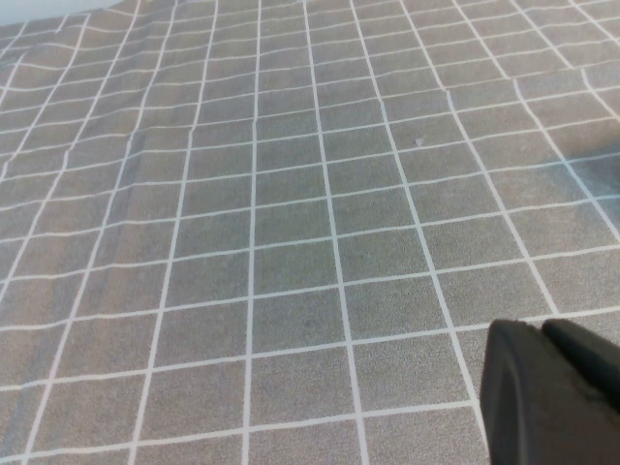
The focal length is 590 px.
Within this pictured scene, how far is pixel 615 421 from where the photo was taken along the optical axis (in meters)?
0.078

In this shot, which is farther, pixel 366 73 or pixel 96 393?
pixel 366 73

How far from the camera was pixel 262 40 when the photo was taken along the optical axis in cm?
56.8

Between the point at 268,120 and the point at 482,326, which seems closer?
the point at 482,326

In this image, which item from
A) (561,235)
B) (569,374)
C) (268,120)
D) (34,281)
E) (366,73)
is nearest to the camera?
(569,374)

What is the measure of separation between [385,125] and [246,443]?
0.845 feet

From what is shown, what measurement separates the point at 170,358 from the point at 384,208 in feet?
0.498

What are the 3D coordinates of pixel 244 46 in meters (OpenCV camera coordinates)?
(-0.059, -0.190, 0.562)

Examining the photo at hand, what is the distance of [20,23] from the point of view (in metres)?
0.684

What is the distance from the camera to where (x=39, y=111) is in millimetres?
507

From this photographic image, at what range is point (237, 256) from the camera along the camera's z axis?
1.105 feet

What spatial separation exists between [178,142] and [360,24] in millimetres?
237

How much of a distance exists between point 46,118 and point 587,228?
42.0 cm

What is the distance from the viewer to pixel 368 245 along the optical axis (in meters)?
0.330

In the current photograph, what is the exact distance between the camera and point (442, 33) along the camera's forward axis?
1.737 feet

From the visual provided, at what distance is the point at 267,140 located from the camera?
1.401 feet

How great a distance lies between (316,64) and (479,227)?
0.252 meters

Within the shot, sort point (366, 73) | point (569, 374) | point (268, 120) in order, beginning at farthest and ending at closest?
point (366, 73), point (268, 120), point (569, 374)

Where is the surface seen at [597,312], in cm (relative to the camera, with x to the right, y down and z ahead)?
(13.5, 3.1, 27.6)

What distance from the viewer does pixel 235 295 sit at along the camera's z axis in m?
0.313

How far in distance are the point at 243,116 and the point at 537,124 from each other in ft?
0.702

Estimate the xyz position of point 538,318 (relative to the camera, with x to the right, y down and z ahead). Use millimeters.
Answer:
(108, 34, 278)

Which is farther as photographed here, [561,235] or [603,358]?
[561,235]
